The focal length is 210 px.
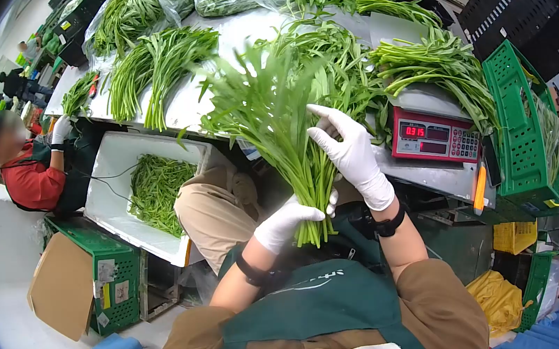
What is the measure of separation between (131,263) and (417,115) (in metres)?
1.15

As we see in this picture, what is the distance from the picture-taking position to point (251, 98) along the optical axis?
0.27 m

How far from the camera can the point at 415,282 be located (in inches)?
10.18

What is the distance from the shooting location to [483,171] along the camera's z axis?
414 millimetres

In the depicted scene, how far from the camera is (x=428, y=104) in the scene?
370 millimetres

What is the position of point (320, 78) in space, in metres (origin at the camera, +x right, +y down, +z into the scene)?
(0.086, -0.204, 0.416)

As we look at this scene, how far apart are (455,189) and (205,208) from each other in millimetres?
663

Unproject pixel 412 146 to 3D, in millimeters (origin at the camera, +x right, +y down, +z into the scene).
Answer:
(301, -67, 417)

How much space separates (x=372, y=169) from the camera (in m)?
0.30

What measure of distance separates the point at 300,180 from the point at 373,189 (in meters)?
0.12

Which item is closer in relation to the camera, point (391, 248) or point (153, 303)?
point (391, 248)

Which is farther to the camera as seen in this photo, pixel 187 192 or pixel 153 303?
pixel 153 303

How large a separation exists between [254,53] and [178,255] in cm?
64.2

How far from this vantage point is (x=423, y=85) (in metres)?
0.38

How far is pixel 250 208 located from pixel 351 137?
0.65 m

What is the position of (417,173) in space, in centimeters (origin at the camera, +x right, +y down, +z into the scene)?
(33.9, -0.5, 44.9)

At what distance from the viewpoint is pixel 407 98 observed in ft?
1.24

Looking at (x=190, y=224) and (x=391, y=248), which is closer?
(x=391, y=248)

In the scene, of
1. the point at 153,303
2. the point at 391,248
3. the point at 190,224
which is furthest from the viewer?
the point at 153,303

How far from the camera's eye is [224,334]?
0.22 metres

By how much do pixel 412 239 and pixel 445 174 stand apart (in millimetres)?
265

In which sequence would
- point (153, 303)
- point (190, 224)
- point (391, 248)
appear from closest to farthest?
point (391, 248) < point (190, 224) < point (153, 303)

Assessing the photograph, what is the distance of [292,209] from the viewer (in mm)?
355
